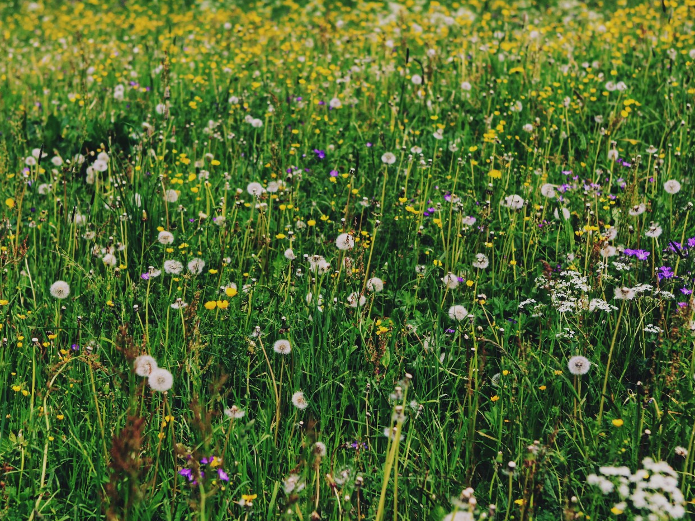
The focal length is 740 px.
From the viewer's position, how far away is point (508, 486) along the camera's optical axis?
7.35 ft

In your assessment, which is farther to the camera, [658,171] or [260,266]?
[658,171]

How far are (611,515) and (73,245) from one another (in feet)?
7.72

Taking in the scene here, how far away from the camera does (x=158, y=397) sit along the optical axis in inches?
94.6

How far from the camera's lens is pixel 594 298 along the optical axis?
2617 mm

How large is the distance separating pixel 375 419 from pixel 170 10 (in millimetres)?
12306

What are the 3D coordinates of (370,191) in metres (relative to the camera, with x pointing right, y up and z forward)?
(0.11, 0.34, 3.64)

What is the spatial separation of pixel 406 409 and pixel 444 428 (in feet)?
0.48

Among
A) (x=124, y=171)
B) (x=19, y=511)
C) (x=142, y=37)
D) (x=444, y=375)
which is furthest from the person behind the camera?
(x=142, y=37)

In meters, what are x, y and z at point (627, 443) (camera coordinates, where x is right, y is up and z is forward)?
(0.82, -0.53, 2.25)

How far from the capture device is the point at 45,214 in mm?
3296

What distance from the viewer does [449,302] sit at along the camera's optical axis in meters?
2.91

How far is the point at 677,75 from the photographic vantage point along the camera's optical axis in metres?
4.61

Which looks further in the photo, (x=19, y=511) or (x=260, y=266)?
(x=260, y=266)

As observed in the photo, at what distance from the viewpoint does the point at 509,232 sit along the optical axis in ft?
10.1

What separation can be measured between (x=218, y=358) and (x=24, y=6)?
13001 millimetres

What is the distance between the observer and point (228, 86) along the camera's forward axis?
4710 millimetres

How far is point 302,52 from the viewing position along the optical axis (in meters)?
6.34

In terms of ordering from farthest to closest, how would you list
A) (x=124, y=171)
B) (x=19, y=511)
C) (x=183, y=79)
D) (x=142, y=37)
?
(x=142, y=37), (x=183, y=79), (x=124, y=171), (x=19, y=511)

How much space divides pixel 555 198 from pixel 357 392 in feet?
4.87

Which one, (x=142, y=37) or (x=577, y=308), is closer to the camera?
(x=577, y=308)

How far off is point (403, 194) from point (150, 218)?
3.93 feet

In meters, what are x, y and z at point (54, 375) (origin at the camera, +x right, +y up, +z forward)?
(-0.85, -0.33, 2.15)
